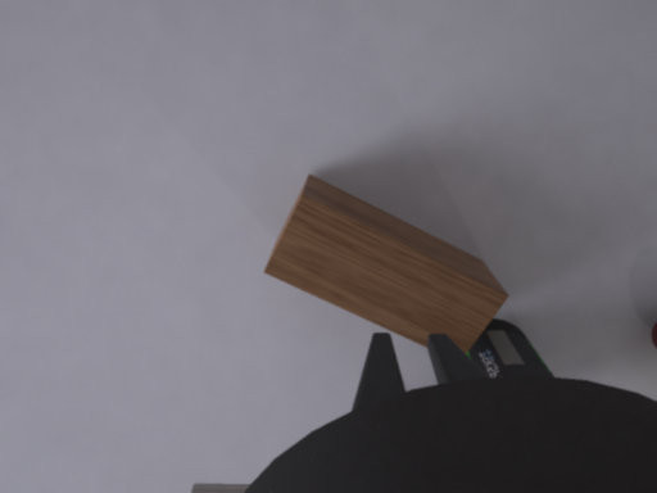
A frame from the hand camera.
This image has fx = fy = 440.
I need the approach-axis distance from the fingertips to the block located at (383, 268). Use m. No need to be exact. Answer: About 0.09 meters.
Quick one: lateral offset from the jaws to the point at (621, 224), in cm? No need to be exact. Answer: Right by 15 centimeters.
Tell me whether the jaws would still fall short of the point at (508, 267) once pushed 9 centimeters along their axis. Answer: Yes.
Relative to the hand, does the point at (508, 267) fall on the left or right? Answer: Right.
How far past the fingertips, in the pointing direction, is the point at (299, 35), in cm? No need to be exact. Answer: About 14 centimeters.
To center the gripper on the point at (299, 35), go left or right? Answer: Left.
